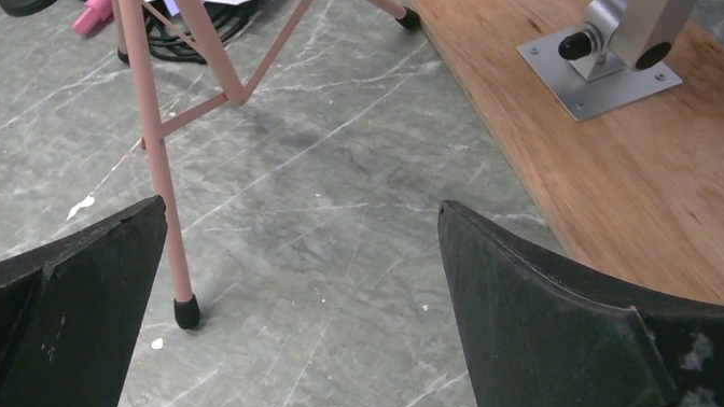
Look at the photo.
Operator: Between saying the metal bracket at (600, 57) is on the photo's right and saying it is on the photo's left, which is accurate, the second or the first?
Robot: the first
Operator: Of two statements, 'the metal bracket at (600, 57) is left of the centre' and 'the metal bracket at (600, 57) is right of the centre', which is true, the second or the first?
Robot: the second
